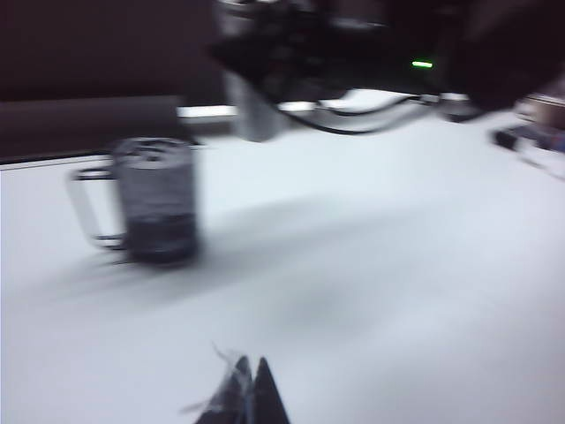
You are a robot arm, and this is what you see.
**Does aligning the hand with the cup seen at column 157, row 199 involve moving right? Write 1 for yes and 0 for no.**
0

**Can you tell me the distance from the gripper's fingers to the can seen at column 254, row 109, in cm? Just the number.**
34.1

**How much approach distance remains between the fingertips and the cup seen at column 157, row 199, in cm? Just the number.**
23.5

